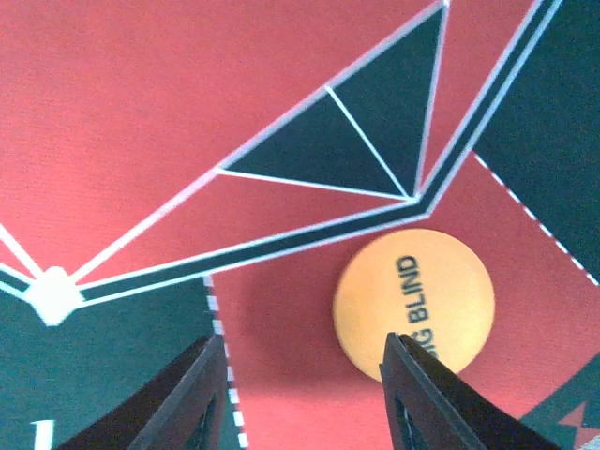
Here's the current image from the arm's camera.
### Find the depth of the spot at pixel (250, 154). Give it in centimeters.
10.7

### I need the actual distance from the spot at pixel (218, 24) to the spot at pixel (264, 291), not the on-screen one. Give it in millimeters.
78

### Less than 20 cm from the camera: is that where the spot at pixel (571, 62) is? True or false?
true

